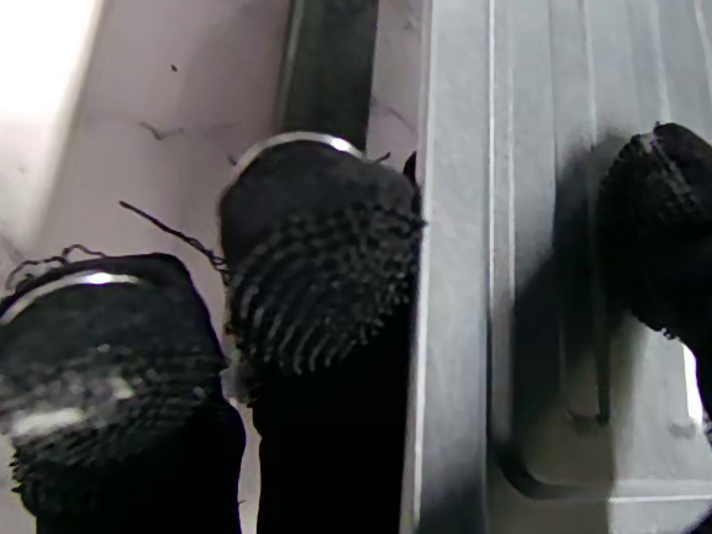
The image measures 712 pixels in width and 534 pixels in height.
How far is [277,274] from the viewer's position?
0.073 meters

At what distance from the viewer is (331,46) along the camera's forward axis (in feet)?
0.561

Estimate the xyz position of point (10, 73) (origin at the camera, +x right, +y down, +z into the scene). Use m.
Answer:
(-0.067, -0.039, 0.148)

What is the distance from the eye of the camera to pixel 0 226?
143 mm

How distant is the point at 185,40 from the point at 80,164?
4.2 cm

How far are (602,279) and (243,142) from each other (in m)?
0.103

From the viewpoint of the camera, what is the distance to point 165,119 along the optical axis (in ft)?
0.548

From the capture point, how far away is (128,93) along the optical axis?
0.163 m

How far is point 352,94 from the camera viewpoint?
171 millimetres

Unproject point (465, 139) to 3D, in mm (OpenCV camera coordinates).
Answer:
(15, -17, 91)

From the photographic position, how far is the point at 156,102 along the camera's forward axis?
0.166m

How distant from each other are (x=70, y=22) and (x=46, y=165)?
3.3 cm

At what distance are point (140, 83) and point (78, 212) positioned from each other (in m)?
0.034

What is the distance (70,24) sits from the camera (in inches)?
6.18

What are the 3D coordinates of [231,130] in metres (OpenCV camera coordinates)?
(-0.030, -0.035, 0.177)

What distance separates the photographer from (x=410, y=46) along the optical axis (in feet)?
0.742
